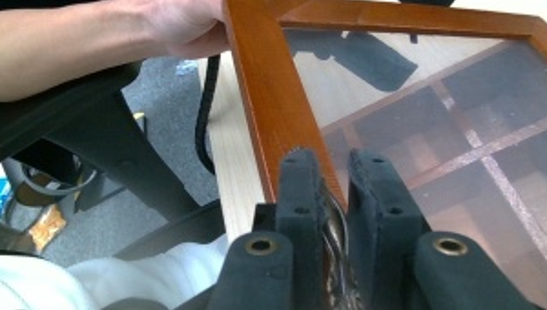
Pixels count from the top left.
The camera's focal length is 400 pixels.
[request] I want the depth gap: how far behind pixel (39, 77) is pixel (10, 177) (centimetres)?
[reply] Close to 131.8 centimeters.
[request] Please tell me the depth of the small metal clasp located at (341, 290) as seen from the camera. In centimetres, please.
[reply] About 9.1 centimeters.
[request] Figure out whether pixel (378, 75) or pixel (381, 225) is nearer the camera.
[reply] Pixel (381, 225) is closest.
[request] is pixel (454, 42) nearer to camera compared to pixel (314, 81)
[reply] no
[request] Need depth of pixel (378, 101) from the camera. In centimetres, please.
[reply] Approximately 18.5 centimeters.
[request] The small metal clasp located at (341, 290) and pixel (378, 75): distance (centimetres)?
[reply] Straight line: 13.1 centimeters.
